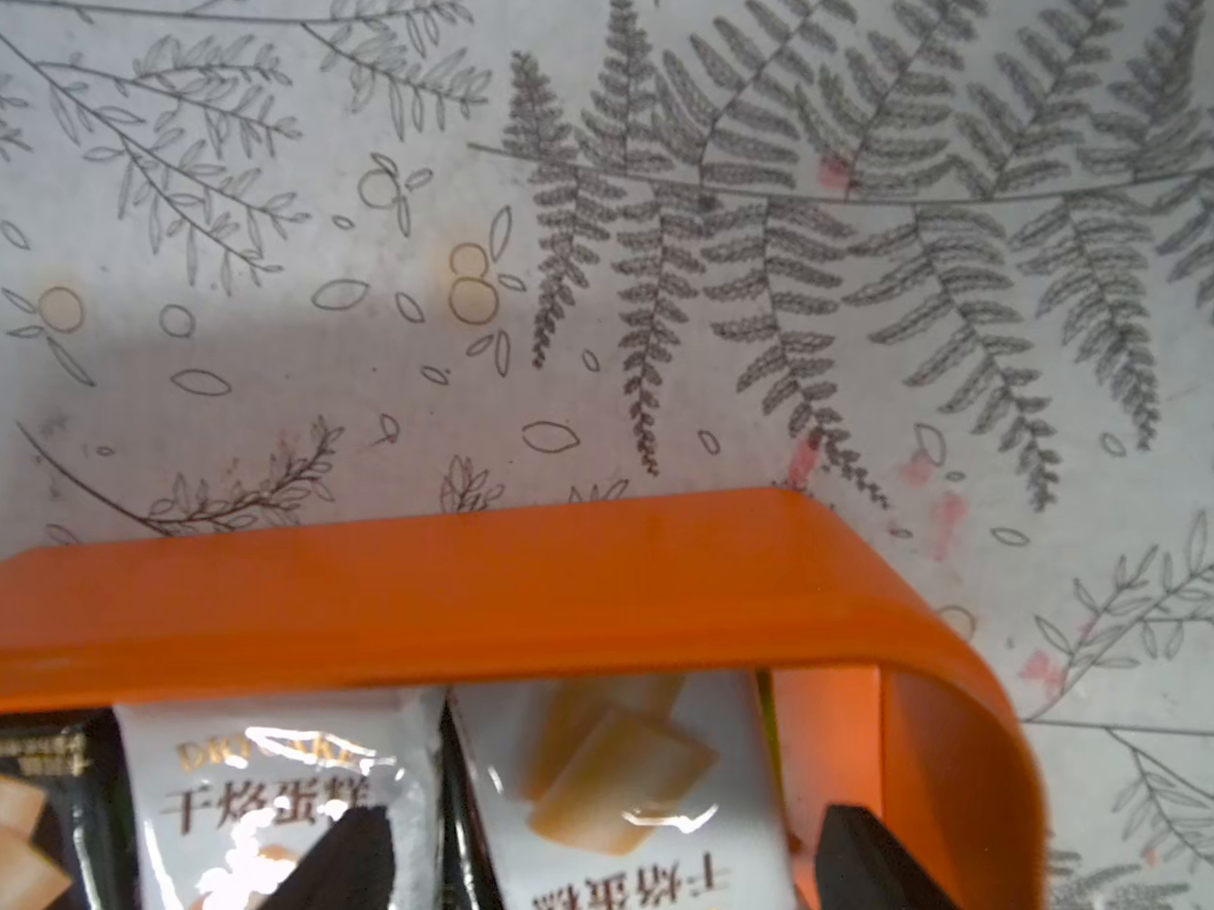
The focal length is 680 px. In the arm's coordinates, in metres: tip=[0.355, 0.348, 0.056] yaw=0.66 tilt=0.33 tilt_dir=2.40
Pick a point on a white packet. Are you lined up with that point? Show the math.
White packet: pixel (630, 847)
Spot straight below the gripper: (611, 800)
Gap right in the picture ~ 0.002 m
Gap up in the picture ~ -0.007 m
Picture right, in the arm's axes = (cos(yaw), sin(yaw)) = (cos(0.66), sin(0.66)) = (0.790, 0.613)
Picture up, in the arm's axes = (-sin(yaw), cos(yaw)) = (-0.613, 0.790)
Move = gap right * picture right + gap up * picture up = 0.002 * (0.790, 0.613) + (-0.007) * (-0.613, 0.790) = (0.006, -0.004) m
Target = tip + move = (0.355, 0.348) + (0.006, -0.004) = (0.361, 0.344) m
Distance to move = sqrt(0.006**2 + (-0.004)**2) = 0.007 m
Lined up (within 0.02 m)? 0.007 < 0.02, so yes
